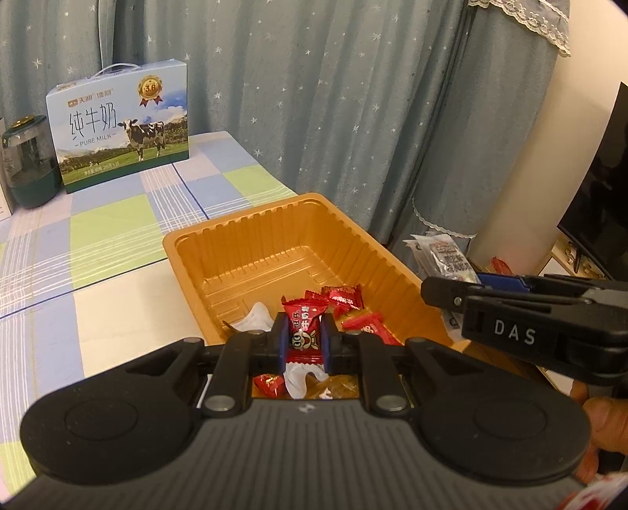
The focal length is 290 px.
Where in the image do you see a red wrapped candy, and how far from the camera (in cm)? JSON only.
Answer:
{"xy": [305, 334], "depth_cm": 14.1}

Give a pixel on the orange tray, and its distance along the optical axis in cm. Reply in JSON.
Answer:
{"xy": [251, 251], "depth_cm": 35.9}

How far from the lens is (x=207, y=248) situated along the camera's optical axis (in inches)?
12.62

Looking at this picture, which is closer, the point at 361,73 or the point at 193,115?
the point at 193,115

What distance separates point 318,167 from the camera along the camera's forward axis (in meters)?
1.16

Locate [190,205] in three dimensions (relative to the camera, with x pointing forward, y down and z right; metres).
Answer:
(0.439, -0.069, -0.185)

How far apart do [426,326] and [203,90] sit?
0.73 metres

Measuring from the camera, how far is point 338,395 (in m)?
0.24

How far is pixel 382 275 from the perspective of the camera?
0.32 metres

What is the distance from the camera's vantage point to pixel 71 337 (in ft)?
0.79

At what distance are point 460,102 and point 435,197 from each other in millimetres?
427

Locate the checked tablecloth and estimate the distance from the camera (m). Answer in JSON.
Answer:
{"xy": [98, 235], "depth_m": 0.359}

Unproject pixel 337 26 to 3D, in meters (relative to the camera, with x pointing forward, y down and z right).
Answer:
(0.743, -0.718, 0.101)

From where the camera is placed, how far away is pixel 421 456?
0.04 m

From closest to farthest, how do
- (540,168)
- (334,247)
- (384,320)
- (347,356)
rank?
(347,356) < (384,320) < (334,247) < (540,168)

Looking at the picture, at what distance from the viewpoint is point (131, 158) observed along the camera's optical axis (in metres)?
0.47

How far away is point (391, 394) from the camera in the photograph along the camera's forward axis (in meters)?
0.06

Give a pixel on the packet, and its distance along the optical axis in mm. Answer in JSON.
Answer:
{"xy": [443, 255], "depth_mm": 188}

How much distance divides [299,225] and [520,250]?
1.42 metres

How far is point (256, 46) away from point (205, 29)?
0.15 meters

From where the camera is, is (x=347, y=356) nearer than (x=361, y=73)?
Yes

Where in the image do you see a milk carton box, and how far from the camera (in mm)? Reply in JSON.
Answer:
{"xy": [121, 125], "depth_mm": 424}

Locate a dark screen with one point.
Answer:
(600, 188)
